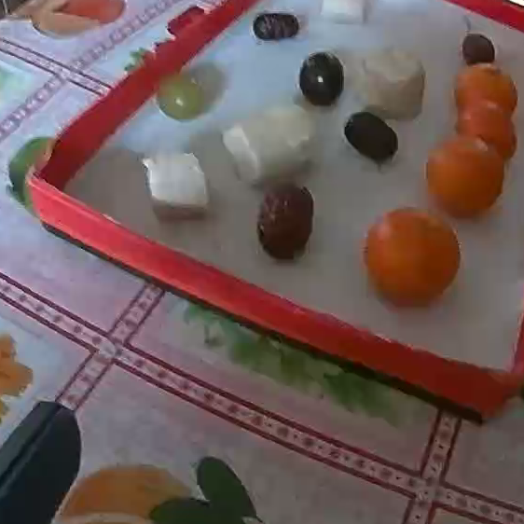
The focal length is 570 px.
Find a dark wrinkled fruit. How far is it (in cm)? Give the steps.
Pixel: (284, 222)
Opposite edges: (279, 259), (290, 184)
Span in pixels = sqrt((290 - 279)^2 + (259 - 184)^2) = 76 px
Real span: about 3.1 cm
Distance from the camera = focal length * real span / span in pixels = 570 * 3.1 / 76 = 23.2 cm
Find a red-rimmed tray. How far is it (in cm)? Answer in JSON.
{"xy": [82, 142], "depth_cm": 23.5}
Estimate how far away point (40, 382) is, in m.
0.18
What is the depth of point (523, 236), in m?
0.26
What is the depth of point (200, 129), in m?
0.27
